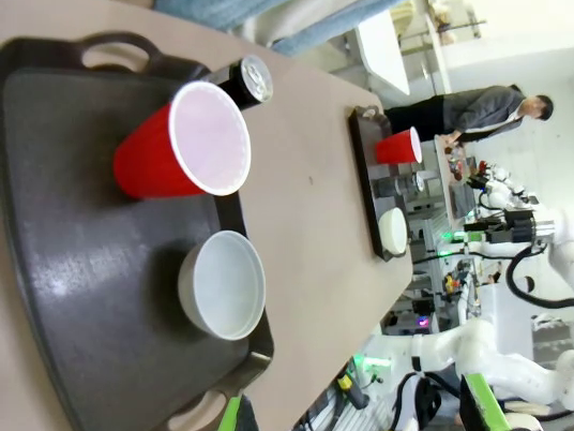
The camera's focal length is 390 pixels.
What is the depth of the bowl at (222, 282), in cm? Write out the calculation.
Actual size ~ 11.1 cm
Opposite edges: (221, 232), (221, 338)
Size in the image = 338 - 232 = 106 px
Distance = focal length * actual size / size in the image = 390 * 11.1 / 106 = 40.8 cm
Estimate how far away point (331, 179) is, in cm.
78.9
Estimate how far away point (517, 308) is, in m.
2.40
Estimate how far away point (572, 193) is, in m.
4.20
